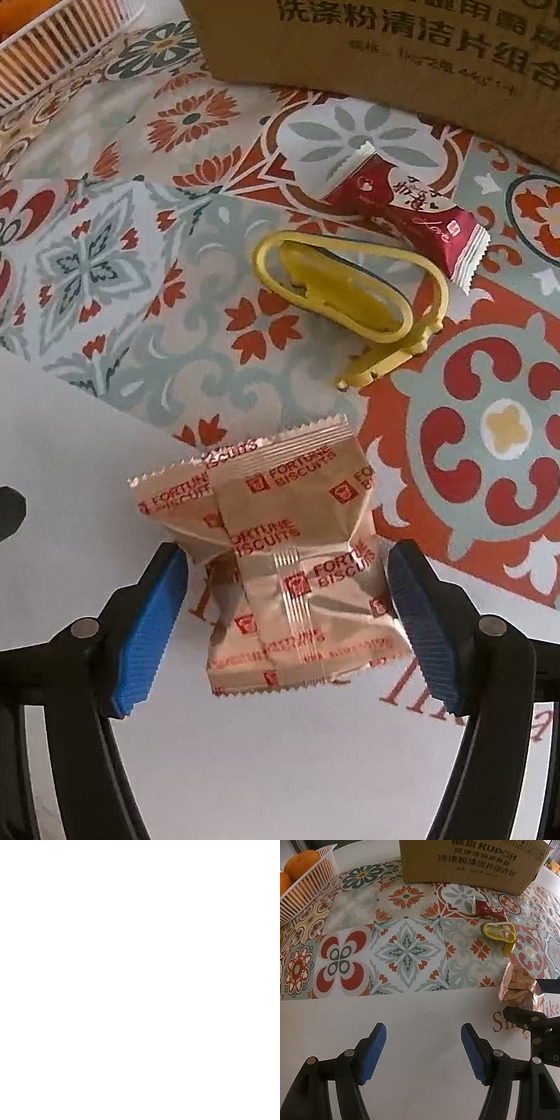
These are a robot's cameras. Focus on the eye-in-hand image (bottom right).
**Question:** Is the surface at (326, 1067) more distant from the camera than 1 inch? Return a boolean.
**Answer:** true

**Question:** In this photo, does the patterned mat at (407, 948) lie less than 4 inches from the point the shot was taken from? Return a boolean.
**Answer:** false

**Question:** What's the depth to the surface at (348, 904)?
**Answer:** 7.7 inches

